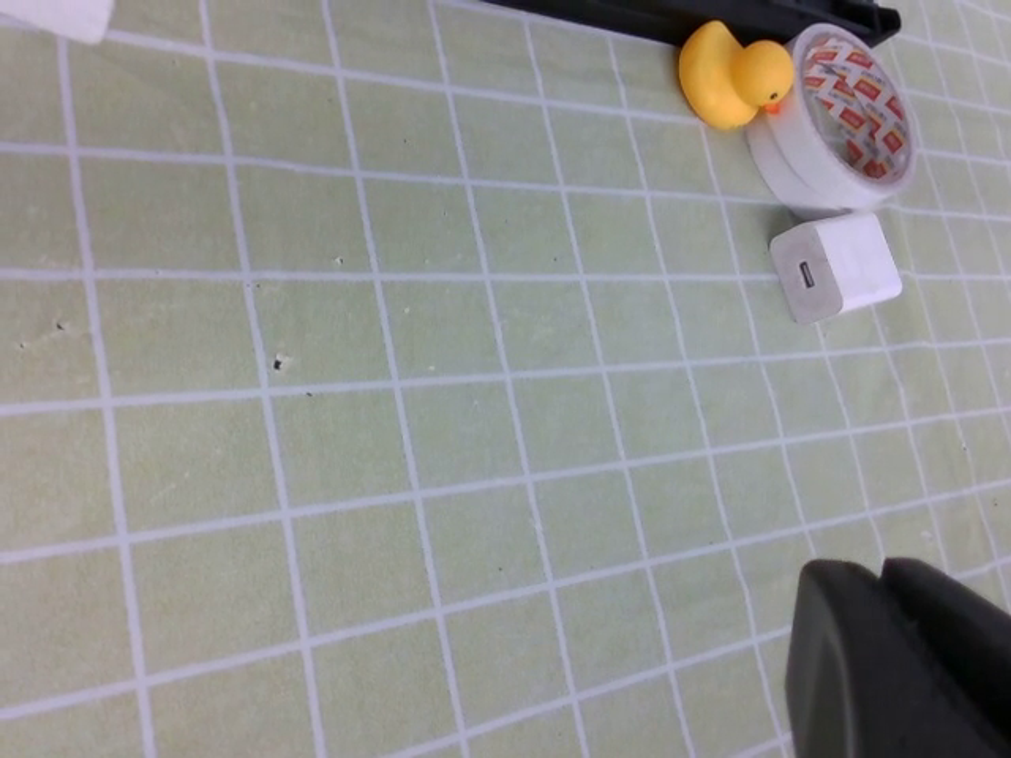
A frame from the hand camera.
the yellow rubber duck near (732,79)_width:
51 mm
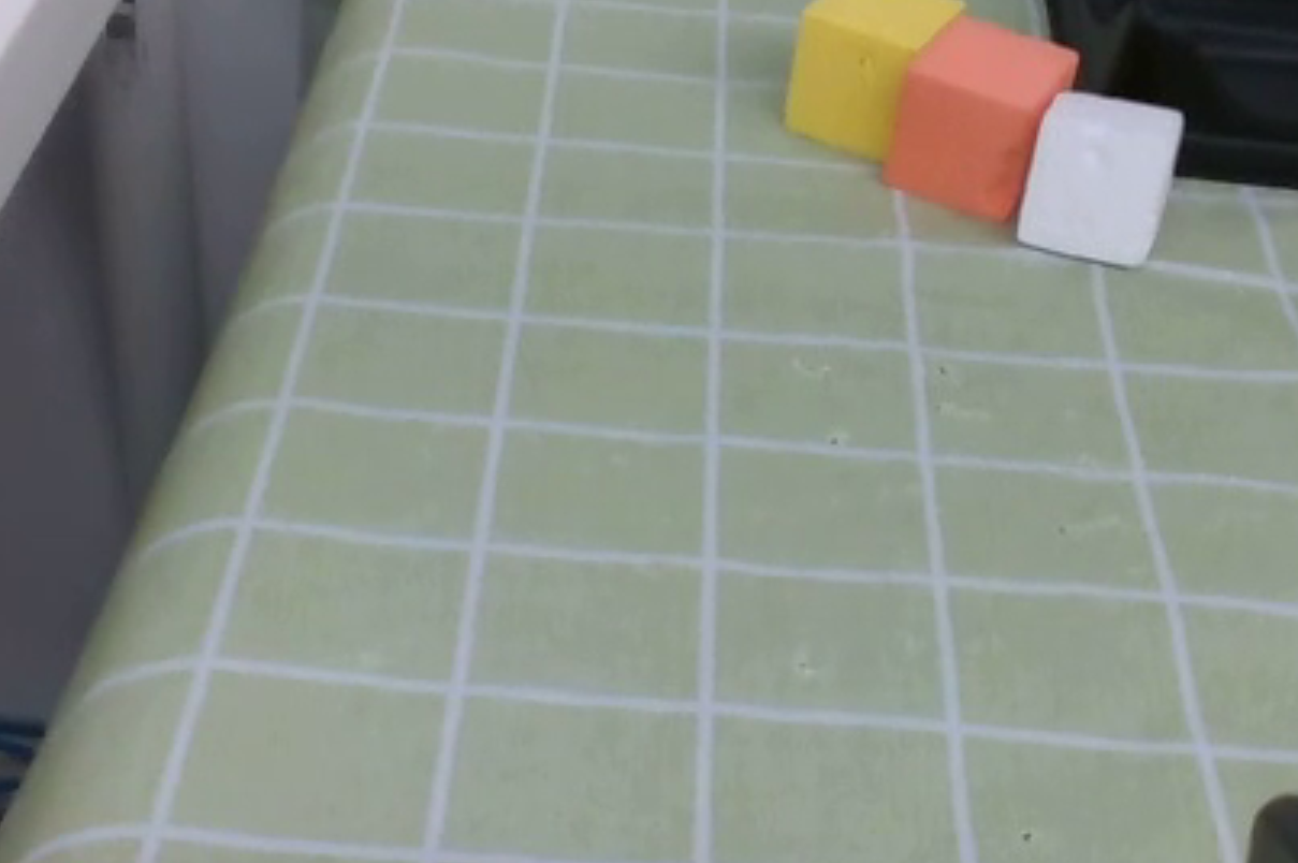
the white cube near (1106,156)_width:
34 mm
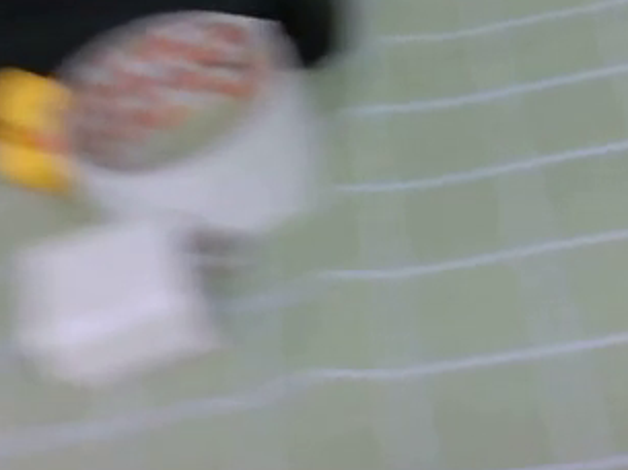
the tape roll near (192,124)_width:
93 mm
